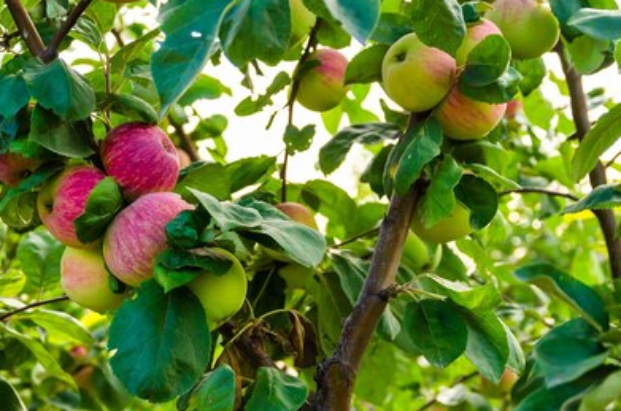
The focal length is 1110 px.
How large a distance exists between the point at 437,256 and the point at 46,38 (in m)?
0.55

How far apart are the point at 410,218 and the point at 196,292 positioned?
28cm

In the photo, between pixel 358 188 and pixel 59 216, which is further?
pixel 358 188

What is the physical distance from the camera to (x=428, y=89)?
1111 mm

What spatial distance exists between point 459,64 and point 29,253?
0.73 m

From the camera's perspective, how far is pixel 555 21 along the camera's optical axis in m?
1.25

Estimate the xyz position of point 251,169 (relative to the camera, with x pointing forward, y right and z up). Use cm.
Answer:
(129, -7, 4)

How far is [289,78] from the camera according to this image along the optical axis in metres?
1.34

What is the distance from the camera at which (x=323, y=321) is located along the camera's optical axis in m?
1.32

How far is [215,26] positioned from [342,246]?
26.9 inches

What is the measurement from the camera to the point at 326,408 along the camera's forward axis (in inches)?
43.3

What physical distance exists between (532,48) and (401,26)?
6.4 inches

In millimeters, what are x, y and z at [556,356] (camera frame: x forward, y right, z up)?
(713, 159, -97)

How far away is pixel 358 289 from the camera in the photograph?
1.25 meters

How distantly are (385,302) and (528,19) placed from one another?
377 millimetres

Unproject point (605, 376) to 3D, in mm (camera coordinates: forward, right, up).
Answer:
(731, 196, -114)

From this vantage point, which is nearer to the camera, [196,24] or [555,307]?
[196,24]

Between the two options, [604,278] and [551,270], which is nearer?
[551,270]

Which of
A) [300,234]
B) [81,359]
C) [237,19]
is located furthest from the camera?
[81,359]

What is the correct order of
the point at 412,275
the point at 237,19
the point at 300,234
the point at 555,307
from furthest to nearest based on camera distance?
the point at 555,307, the point at 412,275, the point at 300,234, the point at 237,19

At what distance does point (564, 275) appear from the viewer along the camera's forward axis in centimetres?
76

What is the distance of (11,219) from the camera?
1.13m

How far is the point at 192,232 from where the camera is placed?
3.01ft
